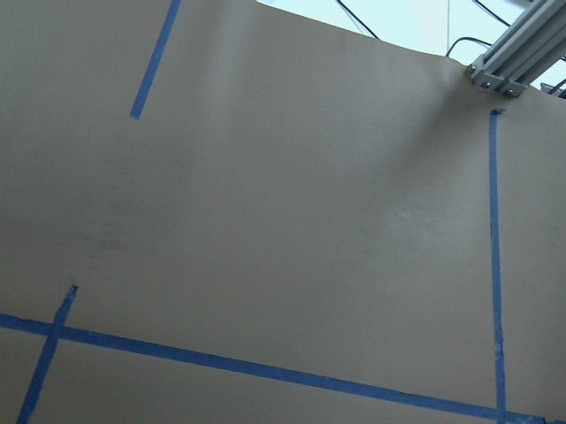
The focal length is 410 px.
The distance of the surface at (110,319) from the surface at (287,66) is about 32 cm.
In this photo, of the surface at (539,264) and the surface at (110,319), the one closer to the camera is the surface at (110,319).
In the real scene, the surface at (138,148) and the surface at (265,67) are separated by 17 cm, point to point.
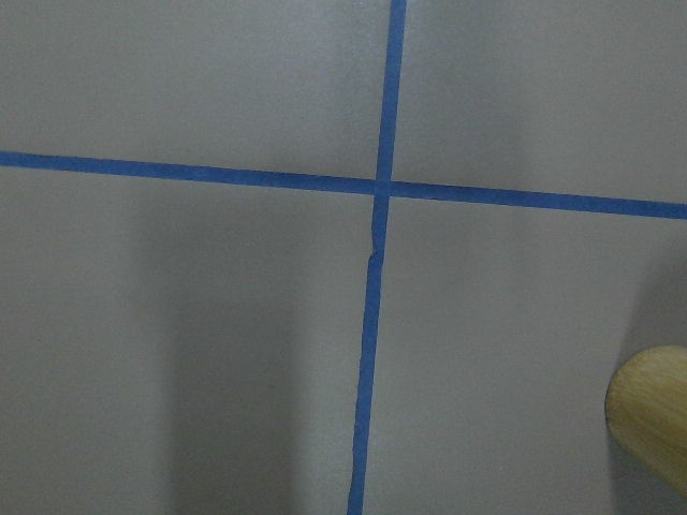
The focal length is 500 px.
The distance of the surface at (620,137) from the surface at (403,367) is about 20 cm.
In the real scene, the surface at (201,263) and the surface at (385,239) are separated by 12 cm, point to point.
